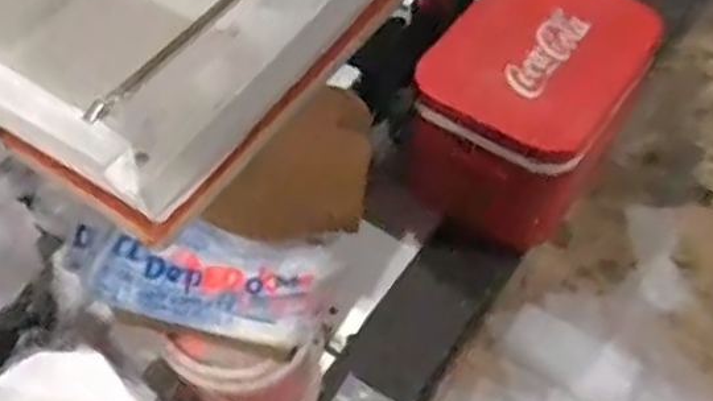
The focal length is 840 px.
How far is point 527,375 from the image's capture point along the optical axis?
1.619 meters

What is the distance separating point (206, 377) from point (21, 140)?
1.590 ft

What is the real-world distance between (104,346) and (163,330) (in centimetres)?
46.7

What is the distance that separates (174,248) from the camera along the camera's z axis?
111.8 centimetres

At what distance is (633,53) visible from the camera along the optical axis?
64.34 inches

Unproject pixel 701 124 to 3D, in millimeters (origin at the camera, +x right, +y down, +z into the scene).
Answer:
(837, -184, 2069)

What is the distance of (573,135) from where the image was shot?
1706 mm

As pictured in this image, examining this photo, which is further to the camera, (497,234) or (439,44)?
(497,234)

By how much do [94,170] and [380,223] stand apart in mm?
1089

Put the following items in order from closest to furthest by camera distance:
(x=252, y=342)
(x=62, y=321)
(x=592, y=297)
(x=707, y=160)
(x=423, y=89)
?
(x=252, y=342), (x=62, y=321), (x=423, y=89), (x=592, y=297), (x=707, y=160)

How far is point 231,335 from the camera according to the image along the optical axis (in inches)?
41.39

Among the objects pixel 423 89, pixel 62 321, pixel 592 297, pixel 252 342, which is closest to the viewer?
pixel 252 342

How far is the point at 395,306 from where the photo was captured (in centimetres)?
161.8

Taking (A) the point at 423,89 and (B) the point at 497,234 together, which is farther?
(B) the point at 497,234

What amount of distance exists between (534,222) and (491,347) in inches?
11.30

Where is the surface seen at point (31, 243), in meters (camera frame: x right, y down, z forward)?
(-0.513, 0.068, 1.306)

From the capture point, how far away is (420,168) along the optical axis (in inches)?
65.39

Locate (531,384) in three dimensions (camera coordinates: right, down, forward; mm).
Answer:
(333, 352, 1612)

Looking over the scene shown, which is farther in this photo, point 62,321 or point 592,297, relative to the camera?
point 592,297

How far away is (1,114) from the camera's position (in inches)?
27.52

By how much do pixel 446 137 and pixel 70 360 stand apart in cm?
87.4

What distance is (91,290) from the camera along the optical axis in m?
1.065

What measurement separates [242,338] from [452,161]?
0.729m
